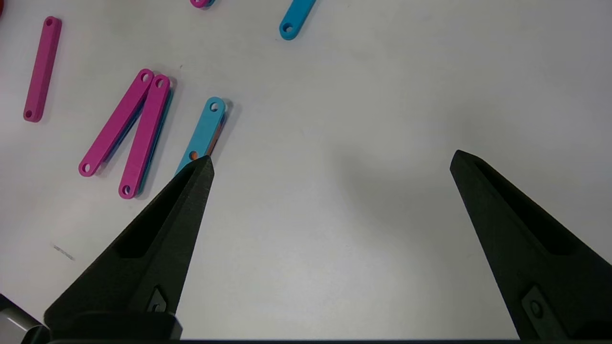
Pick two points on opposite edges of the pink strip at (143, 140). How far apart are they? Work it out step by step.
True size: about 12.9 cm
Edges: (126, 198), (163, 75)
Size in pixels = sqrt((163 - 126)^2 + (198 - 75)^2) = 128 px
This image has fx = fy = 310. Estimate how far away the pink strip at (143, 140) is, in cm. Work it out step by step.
Distance from the camera = focal length * true size / size in pixels = 310 * 12.9 / 128 = 31.2 cm
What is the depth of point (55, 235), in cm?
33.2
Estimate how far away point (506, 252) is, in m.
0.090
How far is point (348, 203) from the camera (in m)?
0.266
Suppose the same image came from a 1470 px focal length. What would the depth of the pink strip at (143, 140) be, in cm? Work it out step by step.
Distance from the camera = focal length * true size / size in pixels = 1470 * 12.9 / 128 = 148.1 cm
